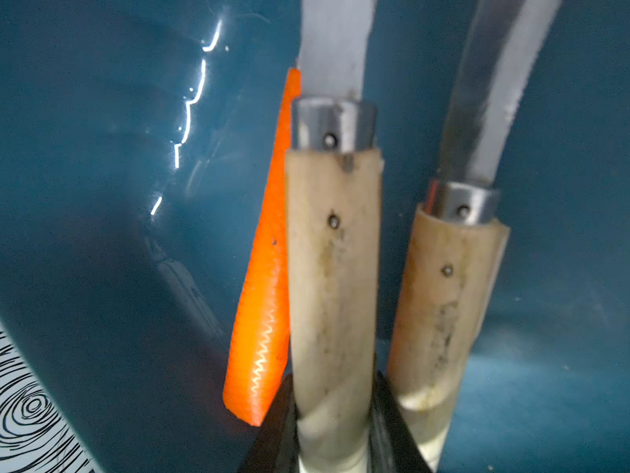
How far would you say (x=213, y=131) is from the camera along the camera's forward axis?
11.5 centimetres

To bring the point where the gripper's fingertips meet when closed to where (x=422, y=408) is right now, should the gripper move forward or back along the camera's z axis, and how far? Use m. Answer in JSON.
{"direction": "back", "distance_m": 0.017}

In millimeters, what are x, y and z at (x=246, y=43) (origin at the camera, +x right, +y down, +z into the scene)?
(-23, -63, 94)

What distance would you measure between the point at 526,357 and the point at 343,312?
0.219 feet

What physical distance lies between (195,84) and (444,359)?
0.411 ft

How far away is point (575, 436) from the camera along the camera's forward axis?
0.261ft

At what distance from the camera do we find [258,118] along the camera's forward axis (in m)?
0.102

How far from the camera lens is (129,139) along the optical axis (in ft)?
0.379

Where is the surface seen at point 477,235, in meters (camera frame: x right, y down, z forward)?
(0.037, 0.000, 0.058)

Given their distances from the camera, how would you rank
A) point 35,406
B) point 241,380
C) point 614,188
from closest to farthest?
point 614,188, point 241,380, point 35,406

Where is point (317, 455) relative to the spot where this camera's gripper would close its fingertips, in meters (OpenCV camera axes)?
(-0.006, 0.008, -0.019)

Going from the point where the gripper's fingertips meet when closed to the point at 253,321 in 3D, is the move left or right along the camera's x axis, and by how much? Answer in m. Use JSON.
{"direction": "left", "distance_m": 0.032}

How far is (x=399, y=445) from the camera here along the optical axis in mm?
62

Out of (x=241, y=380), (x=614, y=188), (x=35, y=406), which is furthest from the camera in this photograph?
(x=35, y=406)

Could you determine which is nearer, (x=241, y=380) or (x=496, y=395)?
(x=496, y=395)

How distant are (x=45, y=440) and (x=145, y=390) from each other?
0.683 meters

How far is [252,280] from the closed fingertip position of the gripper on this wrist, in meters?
0.049

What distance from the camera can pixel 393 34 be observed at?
2.77 inches

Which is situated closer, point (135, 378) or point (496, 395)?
point (496, 395)

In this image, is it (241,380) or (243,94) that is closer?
(243,94)

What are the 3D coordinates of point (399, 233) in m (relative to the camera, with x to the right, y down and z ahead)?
(0.028, -0.001, 0.087)

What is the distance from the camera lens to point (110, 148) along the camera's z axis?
0.373ft

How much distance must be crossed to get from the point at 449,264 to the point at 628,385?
0.065 metres

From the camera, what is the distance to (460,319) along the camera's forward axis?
65mm

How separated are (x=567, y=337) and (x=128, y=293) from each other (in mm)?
179

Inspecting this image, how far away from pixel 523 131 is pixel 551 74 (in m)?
0.012

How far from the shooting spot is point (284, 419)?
0.236 feet
